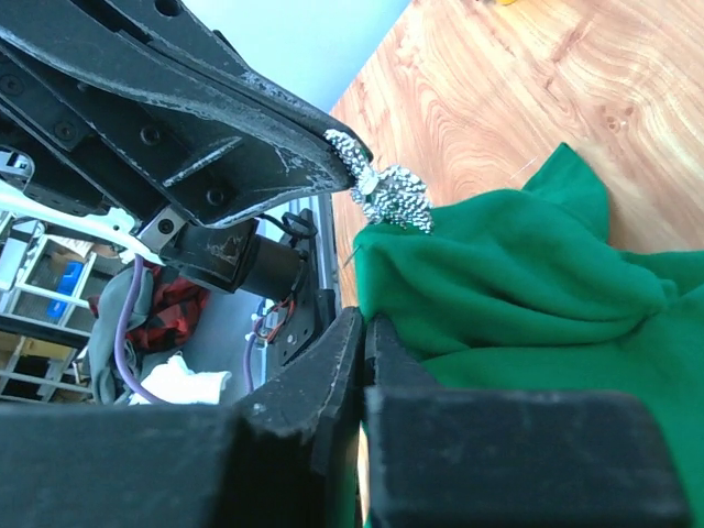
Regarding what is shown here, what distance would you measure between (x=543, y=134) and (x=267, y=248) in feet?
0.989

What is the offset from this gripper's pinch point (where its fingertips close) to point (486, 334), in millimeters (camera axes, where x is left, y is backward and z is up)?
(-50, -38, -12)

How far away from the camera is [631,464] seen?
0.030 m

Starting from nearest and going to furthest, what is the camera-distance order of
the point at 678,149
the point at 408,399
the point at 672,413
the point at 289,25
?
the point at 408,399, the point at 672,413, the point at 678,149, the point at 289,25

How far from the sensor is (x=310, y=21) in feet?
2.107

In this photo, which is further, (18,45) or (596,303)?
(596,303)

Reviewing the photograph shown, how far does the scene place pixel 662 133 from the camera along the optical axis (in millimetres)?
234

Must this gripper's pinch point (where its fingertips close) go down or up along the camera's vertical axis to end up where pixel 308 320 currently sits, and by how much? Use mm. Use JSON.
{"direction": "down", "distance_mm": 40}

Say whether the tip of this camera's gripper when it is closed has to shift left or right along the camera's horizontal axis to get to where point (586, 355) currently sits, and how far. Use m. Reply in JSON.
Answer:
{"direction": "right", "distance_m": 0.103}

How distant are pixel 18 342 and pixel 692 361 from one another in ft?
16.177

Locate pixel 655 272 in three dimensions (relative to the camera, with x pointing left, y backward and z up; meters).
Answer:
(-0.139, -0.205, -0.004)

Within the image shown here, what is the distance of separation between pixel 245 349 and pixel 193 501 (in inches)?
22.61

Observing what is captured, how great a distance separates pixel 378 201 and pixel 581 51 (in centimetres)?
26.2

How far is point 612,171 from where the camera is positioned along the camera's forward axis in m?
0.252

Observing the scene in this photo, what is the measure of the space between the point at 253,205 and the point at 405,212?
0.215 ft

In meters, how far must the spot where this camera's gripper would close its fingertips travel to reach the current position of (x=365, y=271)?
0.016

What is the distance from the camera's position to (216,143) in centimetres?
15.8

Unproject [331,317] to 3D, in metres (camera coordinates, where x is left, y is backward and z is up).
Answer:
(0.019, -0.469, -0.052)

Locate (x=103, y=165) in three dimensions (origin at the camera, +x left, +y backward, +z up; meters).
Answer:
(0.090, -0.177, 0.036)

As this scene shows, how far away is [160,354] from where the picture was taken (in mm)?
821

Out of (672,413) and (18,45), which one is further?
(672,413)

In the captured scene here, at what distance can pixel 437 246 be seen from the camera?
0.537ft

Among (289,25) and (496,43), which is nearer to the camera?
(496,43)

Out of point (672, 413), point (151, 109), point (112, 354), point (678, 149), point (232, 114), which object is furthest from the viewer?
point (112, 354)

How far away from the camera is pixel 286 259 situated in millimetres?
516

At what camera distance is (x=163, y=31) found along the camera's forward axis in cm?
14.7

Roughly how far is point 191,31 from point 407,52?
17.58 inches
